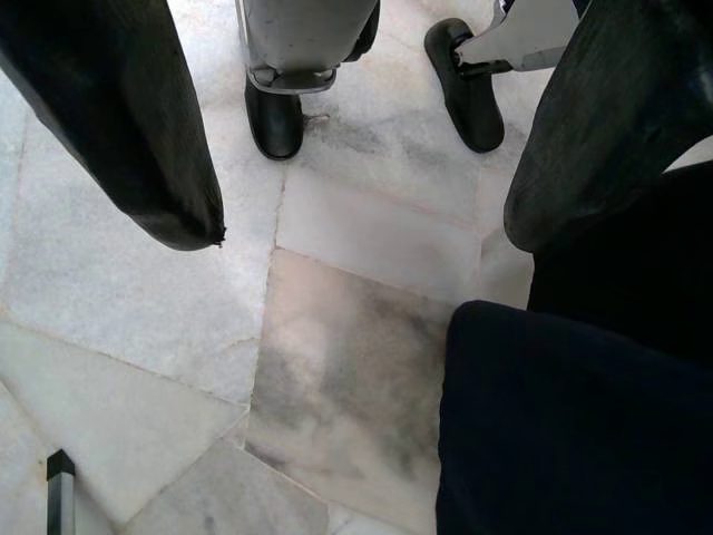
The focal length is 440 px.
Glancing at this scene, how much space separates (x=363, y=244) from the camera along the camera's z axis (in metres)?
0.60

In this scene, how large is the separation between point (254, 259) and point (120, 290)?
17.1 centimetres

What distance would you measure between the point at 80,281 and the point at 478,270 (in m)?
0.53

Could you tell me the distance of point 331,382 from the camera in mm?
613

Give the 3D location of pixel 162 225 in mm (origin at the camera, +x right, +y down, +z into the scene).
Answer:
(-34, -9, 77)

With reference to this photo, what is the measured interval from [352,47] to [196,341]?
42.1cm

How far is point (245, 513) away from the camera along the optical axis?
1.984 ft

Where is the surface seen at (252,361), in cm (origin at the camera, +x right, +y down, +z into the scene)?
(-13.8, 11.2, 59.0)

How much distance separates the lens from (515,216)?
0.10 meters

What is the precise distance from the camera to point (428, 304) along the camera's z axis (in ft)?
2.06

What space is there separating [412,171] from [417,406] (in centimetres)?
33.4

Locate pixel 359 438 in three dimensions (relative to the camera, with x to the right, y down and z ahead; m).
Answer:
(0.004, 0.228, 0.628)

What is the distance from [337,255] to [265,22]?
15.25 inches

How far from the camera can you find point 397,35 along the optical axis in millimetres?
599

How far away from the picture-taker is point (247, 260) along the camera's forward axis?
0.58 metres

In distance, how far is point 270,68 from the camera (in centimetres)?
30.6

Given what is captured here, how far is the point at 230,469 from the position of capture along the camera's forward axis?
1.952 feet

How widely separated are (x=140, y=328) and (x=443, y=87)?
51.7 cm
